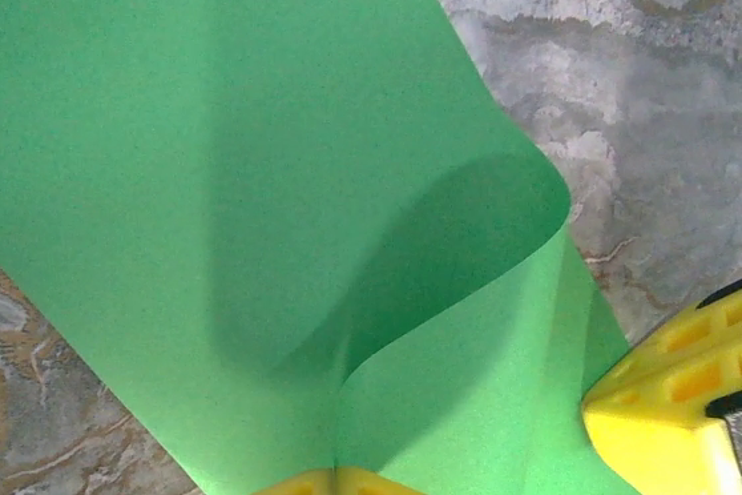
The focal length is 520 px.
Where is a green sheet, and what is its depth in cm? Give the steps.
Position in the image: (265, 193)
Edges: (121, 399), (478, 77)
Size in the image = sqrt((478 - 121)^2 + (399 - 77)^2) = 481 px
Physical size ≈ 9.7 cm
Depth = focal length * physical size / size in the image = 520 * 9.7 / 481 = 10.5 cm
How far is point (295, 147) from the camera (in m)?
0.10
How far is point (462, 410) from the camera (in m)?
0.10
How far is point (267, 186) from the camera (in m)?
0.10
